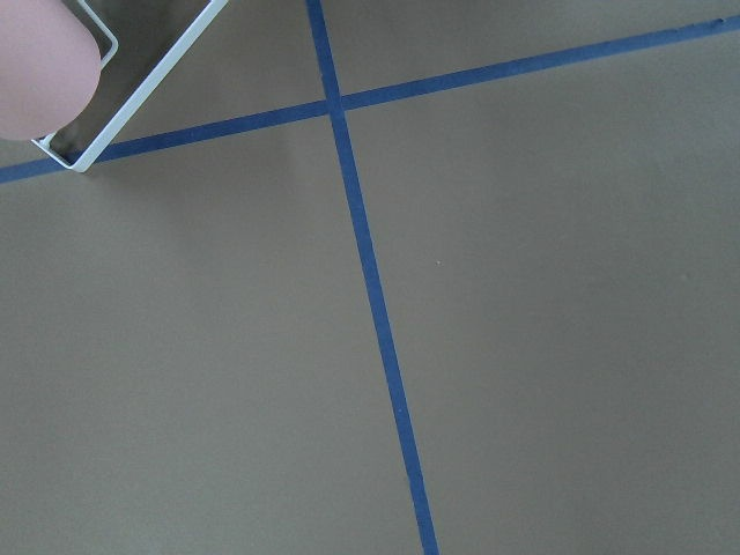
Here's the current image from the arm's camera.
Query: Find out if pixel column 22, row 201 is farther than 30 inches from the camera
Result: No.
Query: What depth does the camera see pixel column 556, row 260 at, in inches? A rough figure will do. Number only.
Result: 14
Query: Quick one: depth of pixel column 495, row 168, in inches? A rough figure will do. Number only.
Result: 14
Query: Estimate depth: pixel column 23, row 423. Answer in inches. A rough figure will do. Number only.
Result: 14
